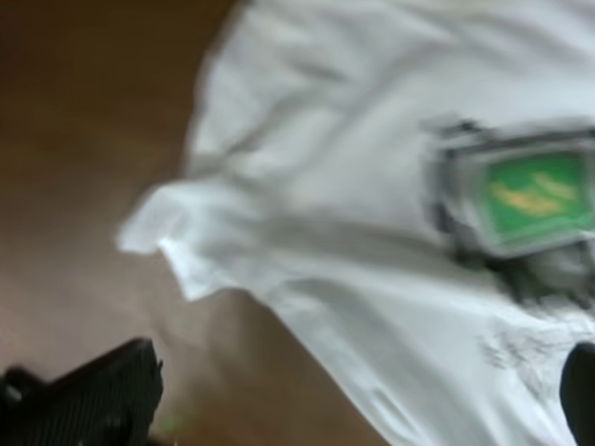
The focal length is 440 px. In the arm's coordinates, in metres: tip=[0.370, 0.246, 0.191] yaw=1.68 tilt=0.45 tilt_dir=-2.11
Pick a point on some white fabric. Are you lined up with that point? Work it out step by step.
White fabric: at (374, 46)
Going straight down, the gripper lands at: (473, 211)
Gap right in the image ~ -0.070 m
Gap up in the image ~ 0.106 m
Image right, in the arm's axes = (cos(yaw), sin(yaw)) = (cos(1.68), sin(1.68)) = (-0.109, 0.994)
Image up, in the arm's axes = (-sin(yaw), cos(yaw)) = (-0.994, -0.109)
Move = gap right * image right + gap up * image up = -0.070 * (-0.109, 0.994) + 0.106 * (-0.994, -0.109) = (-0.098, -0.081) m
New position = tip + move = (0.370, 0.246) + (-0.098, -0.081) = (0.272, 0.165) m
Length of the move = sqrt((-0.098)**2 + (-0.081)**2) = 0.127 m
Lined up (within 0.02 m)? 0.127 >= 0.02, so no
